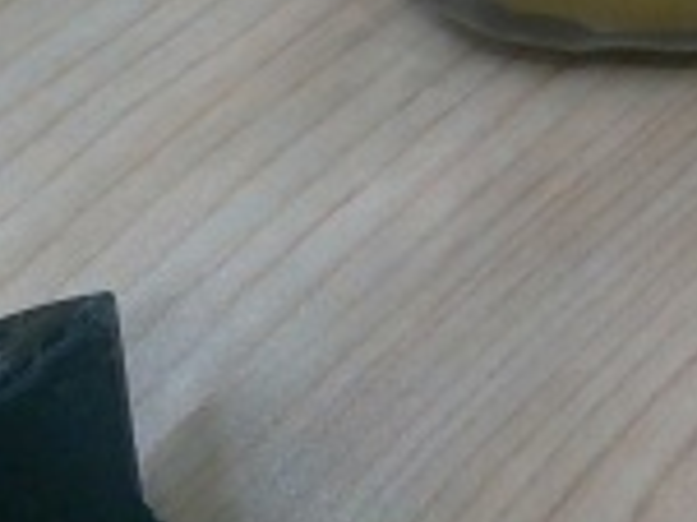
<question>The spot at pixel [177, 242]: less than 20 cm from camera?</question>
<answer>yes</answer>
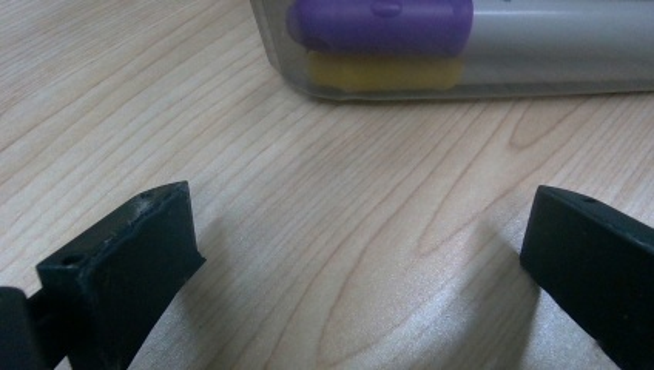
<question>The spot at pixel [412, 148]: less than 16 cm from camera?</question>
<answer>yes</answer>
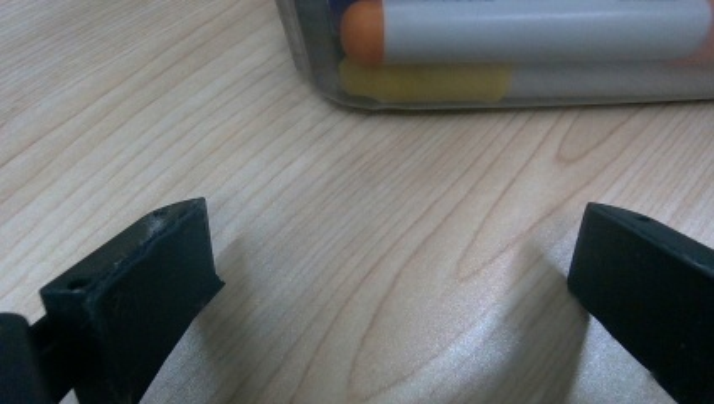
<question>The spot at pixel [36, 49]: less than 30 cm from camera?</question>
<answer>yes</answer>
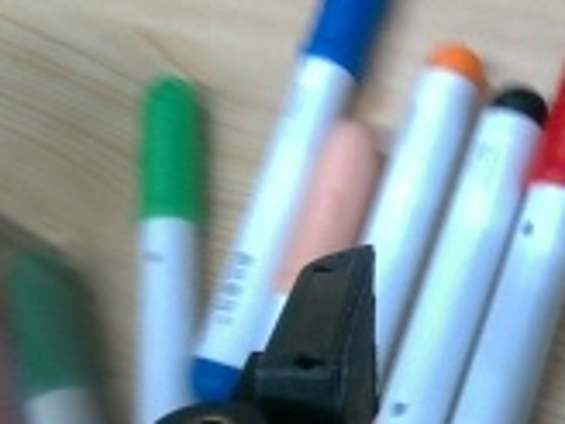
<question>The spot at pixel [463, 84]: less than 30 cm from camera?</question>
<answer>yes</answer>
